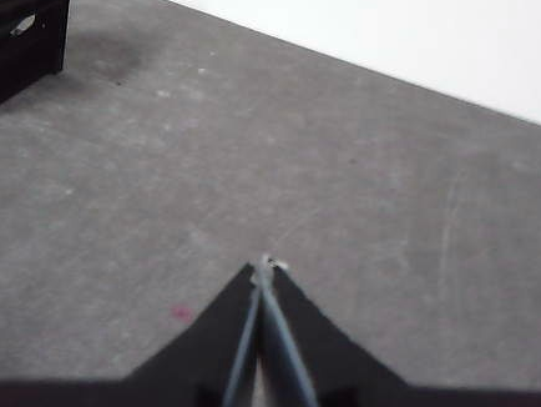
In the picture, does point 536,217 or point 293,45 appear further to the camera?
point 293,45

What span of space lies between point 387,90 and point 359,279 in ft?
1.261

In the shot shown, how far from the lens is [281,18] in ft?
2.385

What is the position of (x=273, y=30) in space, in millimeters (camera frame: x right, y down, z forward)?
(4, -231, 738)

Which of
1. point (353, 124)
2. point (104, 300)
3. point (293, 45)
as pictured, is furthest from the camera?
point (293, 45)

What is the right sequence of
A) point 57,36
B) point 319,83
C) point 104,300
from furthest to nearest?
point 319,83 > point 57,36 > point 104,300

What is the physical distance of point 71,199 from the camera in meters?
0.359

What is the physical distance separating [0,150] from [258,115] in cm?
23.8

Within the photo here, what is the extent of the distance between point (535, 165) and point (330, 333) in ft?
2.002

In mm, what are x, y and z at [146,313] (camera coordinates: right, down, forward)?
(-66, 58, 303)

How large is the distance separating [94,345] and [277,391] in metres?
0.196

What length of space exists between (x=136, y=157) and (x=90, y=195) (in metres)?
0.061

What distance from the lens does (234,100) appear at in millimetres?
548

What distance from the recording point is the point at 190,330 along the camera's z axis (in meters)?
0.096

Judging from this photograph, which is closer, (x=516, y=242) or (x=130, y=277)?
(x=130, y=277)

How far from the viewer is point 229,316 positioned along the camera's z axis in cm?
10.1

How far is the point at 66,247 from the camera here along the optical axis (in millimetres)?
324

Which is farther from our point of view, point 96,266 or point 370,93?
point 370,93

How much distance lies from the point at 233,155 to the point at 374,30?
35.3cm

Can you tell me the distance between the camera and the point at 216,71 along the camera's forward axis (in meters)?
0.592

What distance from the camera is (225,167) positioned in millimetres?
443

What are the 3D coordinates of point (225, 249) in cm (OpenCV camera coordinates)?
(-2.9, 2.9, 36.4)

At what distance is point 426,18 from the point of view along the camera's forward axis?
27.35 inches
